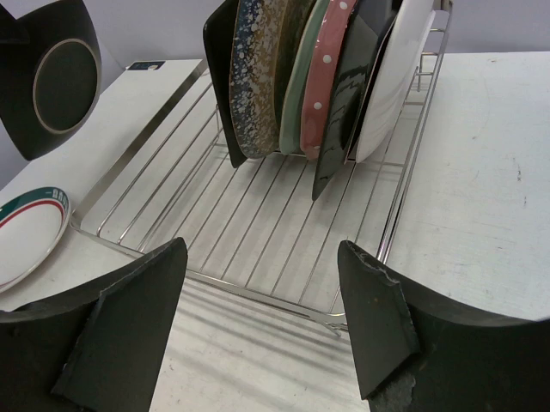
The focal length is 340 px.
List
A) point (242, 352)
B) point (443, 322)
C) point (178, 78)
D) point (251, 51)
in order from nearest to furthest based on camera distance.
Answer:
point (443, 322) < point (251, 51) < point (242, 352) < point (178, 78)

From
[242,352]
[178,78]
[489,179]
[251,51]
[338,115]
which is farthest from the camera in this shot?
[178,78]

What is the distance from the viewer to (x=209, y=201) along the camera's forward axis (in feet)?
1.518

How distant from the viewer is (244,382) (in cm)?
30.6

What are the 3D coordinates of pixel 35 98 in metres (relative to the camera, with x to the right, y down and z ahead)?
(-0.286, -0.135, 0.397)

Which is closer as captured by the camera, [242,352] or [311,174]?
[242,352]

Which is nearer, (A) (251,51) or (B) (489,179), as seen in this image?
(A) (251,51)

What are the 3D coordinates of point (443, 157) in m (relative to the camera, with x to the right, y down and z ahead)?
(0.198, -0.063, 0.393)

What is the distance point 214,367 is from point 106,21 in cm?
80.7

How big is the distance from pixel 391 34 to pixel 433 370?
27.6cm

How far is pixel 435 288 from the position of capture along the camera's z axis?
307 millimetres

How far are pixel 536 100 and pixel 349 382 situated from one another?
39.7cm

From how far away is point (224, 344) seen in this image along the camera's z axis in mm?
332

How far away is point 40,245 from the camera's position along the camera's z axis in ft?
1.659

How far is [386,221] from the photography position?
1.198ft

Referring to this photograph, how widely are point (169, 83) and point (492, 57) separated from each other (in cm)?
58.6

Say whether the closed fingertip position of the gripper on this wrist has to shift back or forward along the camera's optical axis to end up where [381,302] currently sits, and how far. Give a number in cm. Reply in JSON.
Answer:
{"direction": "back", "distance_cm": 5.7}

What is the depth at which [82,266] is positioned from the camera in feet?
1.497

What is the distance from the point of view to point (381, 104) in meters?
0.310

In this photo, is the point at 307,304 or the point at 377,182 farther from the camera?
the point at 377,182

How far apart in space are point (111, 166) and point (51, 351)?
563 millimetres

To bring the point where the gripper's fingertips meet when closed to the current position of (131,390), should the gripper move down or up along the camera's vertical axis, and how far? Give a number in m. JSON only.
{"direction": "down", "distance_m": 0.034}

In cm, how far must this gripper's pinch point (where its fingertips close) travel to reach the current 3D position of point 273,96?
19.5

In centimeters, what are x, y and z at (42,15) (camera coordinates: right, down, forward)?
(-26.4, -22.3, 37.9)

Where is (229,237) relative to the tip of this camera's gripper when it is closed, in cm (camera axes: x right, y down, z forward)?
(-4.9, 1.6, 26.5)

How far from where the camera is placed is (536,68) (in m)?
0.437

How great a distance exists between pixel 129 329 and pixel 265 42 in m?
0.240
